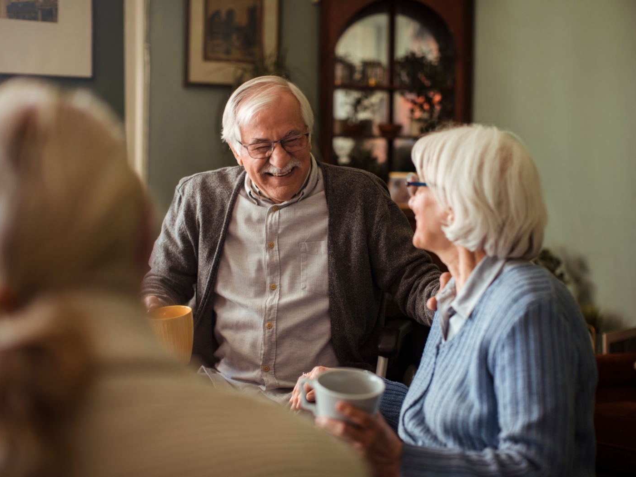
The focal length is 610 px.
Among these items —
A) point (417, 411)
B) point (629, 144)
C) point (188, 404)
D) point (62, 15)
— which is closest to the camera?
point (188, 404)

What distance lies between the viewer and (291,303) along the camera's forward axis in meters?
1.76

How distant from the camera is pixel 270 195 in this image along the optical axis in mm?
1842

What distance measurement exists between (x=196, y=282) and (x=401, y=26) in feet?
9.21

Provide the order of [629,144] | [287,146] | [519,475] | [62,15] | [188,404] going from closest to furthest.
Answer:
[188,404]
[519,475]
[287,146]
[629,144]
[62,15]

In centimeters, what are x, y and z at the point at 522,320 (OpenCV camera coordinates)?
(32, 13, 96)

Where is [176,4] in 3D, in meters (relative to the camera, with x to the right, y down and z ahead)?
(-0.87, -1.44, 3.76)

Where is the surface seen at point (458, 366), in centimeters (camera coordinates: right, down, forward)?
(25, 23, 108)

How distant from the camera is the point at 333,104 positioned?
157 inches

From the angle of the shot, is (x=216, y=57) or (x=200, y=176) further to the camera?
(x=216, y=57)

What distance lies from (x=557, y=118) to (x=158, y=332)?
283cm

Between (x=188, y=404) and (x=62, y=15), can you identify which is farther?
(x=62, y=15)

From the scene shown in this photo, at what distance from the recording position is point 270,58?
3.91 meters

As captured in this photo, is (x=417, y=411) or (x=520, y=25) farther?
(x=520, y=25)

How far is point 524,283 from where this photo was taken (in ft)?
3.29

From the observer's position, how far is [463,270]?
1171mm

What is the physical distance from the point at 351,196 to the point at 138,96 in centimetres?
244

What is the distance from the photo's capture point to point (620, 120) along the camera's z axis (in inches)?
117

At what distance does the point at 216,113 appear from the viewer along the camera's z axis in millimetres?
3929

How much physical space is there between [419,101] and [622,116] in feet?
4.53

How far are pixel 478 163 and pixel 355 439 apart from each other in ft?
1.65

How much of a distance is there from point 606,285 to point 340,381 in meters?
2.62

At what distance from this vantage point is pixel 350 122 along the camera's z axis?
4037mm
